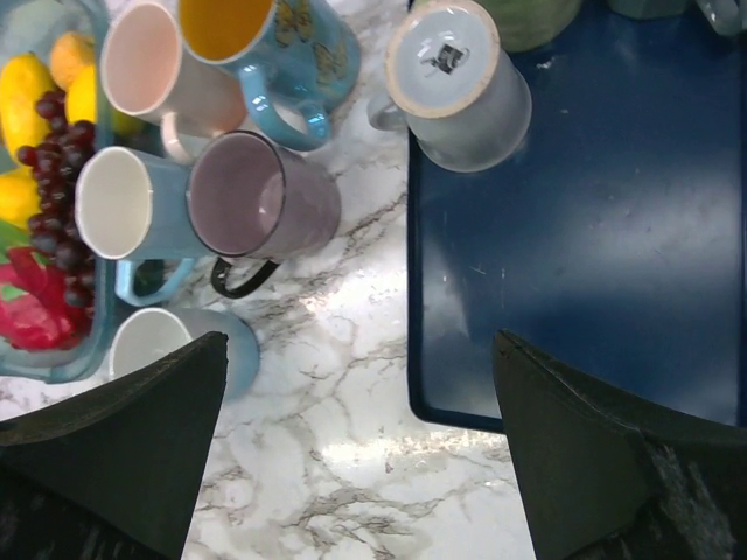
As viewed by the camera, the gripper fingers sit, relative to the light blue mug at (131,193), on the right.
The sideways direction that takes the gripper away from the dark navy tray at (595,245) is left.
